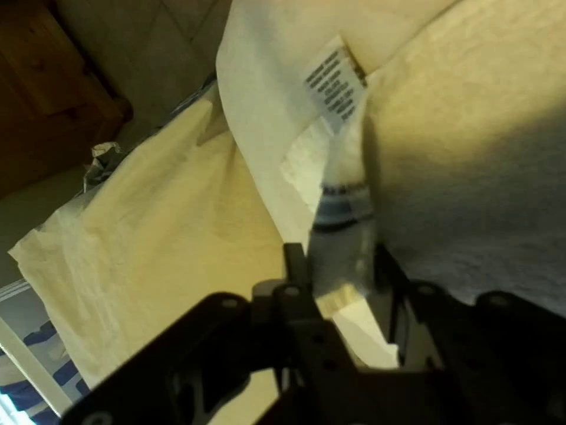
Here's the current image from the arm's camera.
**Question:** Now determine: pixel column 39, row 31 or the towel at column 467, row 148, which is farther from the camera?
**Answer:** pixel column 39, row 31

**Question:** Given pixel column 293, row 334 and pixel column 513, row 188, return the one farther from the camera.
**Answer:** pixel column 513, row 188

**Question:** How far back from the lens is pixel column 379, row 190, in centimetres? Round it. Say it as you would aloud.
**Answer:** sixteen centimetres

**Question:** farther from camera: pixel column 420, row 146 than pixel column 252, row 111?
**Answer:** no

**Question:** What is the depth value of pixel column 194, row 26, in centimetres? Round it. Say it as you would aloud.
**Answer:** one hundred forty-four centimetres

**Question:** What's the length of the vector from pixel column 293, row 334 to the towel at column 467, row 148, in centimetres? Round it. Say it as you would aloud.
**Answer:** eight centimetres

**Question:** Give the 3D distance separating pixel column 379, row 190 and pixel column 194, row 26. Measure in centimetres. Round it. Say it as you would aloud.
**Answer:** one hundred forty-six centimetres

